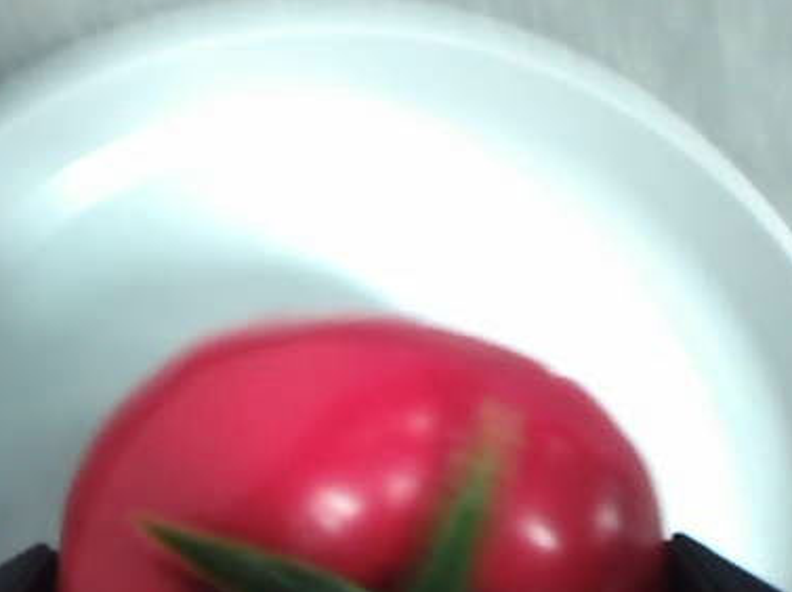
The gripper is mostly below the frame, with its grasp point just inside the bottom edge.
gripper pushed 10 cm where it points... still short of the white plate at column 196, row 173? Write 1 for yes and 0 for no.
0
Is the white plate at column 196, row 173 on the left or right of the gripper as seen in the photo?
left
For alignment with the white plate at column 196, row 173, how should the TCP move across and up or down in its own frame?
left by 3.2 cm, up by 3.8 cm
